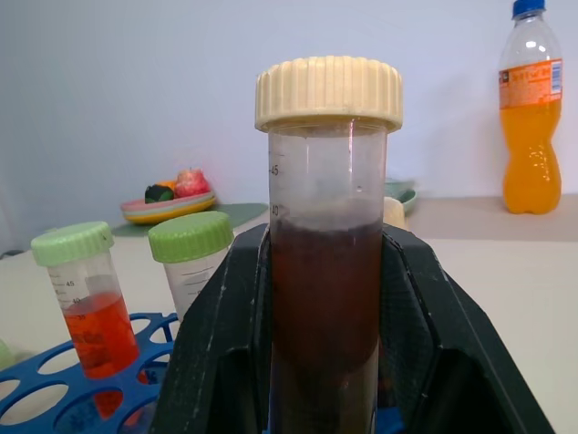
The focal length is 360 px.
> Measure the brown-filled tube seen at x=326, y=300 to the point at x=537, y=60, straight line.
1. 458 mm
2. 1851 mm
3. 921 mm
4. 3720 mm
1
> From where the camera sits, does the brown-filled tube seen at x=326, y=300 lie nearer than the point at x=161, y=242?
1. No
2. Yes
2
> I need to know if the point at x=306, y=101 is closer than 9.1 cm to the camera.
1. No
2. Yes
2
